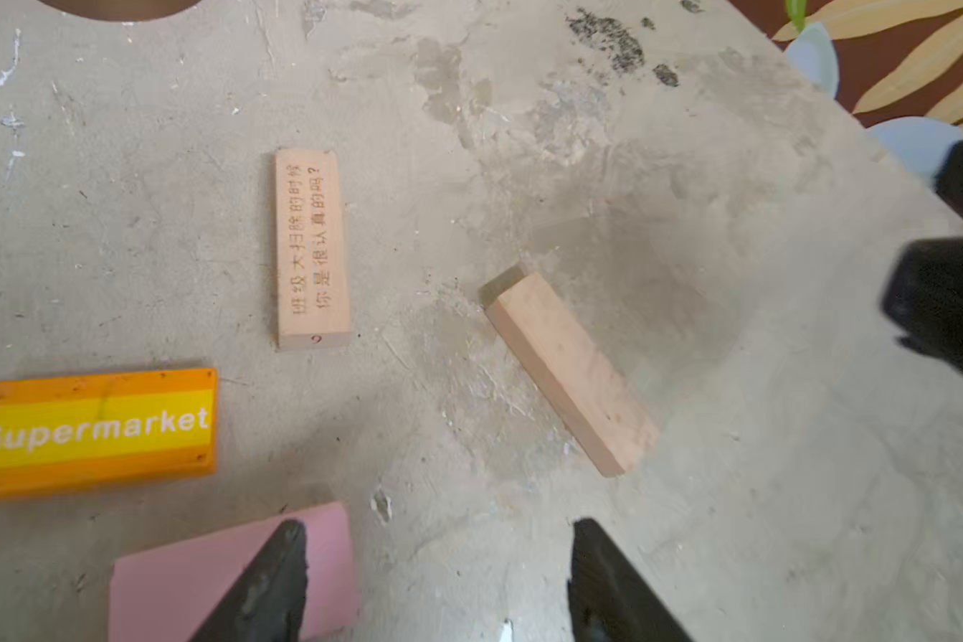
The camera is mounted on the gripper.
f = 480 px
> Find the true width of the printed plank. (in millimetres) Leave out the unit.
25
> Compare the depth of the pink block and the printed plank. Which is farther?
printed plank
> length the printed plank please
(in millimetres) Leave out the unit.
75
> Checking: how far is the printed plank at pixel (x=312, y=246) from the pink block at pixel (x=193, y=588)? (in millimetres) Leave out the unit.
102
